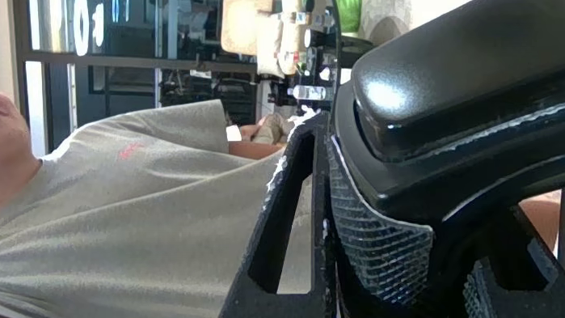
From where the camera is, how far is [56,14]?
432.5 cm

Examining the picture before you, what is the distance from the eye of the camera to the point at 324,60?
2683 mm

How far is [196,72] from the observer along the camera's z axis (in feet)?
15.473

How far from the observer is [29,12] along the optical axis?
4.239 meters

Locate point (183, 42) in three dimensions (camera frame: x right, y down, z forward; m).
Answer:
(-0.843, -1.006, 4.624)

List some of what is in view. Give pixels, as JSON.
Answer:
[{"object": "grey T-shirt", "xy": [123, 236]}]

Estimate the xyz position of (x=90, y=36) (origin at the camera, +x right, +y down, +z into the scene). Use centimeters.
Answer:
(-155.8, -100.5, 446.8)

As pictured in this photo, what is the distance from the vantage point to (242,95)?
497.5cm

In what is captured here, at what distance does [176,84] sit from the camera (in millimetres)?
4769

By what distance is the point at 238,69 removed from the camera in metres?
4.619

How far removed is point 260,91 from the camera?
16.238 feet
